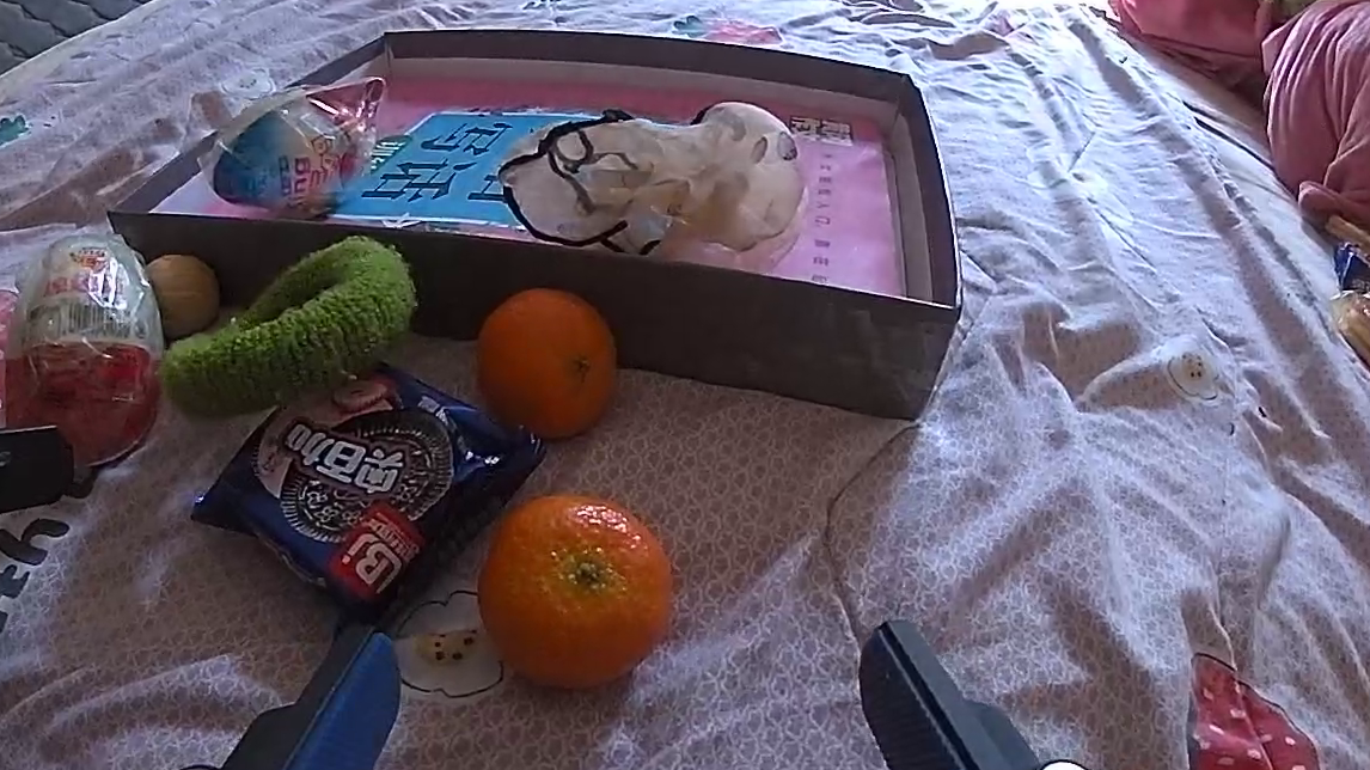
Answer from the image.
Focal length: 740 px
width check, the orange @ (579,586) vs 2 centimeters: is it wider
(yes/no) yes
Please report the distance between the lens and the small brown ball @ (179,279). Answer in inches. 8.3 inches
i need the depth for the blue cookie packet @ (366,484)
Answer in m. 0.156 meters
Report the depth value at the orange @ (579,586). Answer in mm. 138 millimeters
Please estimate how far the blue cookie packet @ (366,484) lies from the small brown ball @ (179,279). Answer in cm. 12.8 centimeters
